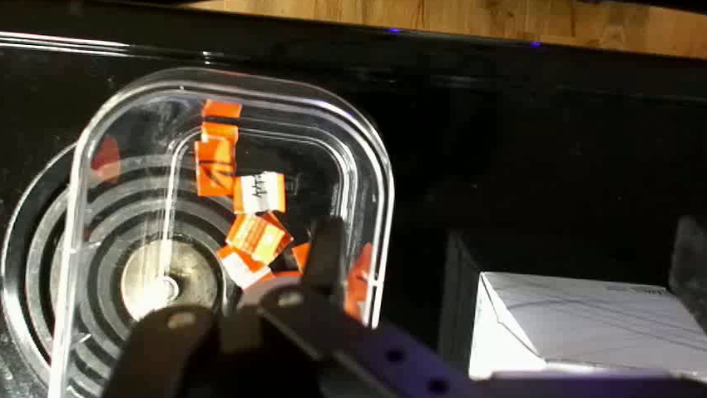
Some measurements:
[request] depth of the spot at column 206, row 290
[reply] 0.34 meters
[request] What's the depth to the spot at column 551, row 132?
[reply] 0.34 meters
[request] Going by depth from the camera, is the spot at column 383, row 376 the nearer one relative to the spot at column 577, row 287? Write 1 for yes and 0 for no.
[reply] 1
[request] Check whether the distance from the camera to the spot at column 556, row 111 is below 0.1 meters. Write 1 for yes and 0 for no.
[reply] 0
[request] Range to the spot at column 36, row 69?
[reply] 0.34 meters
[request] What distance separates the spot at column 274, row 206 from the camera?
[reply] 0.33 meters
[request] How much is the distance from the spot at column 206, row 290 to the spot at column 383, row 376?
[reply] 0.27 meters
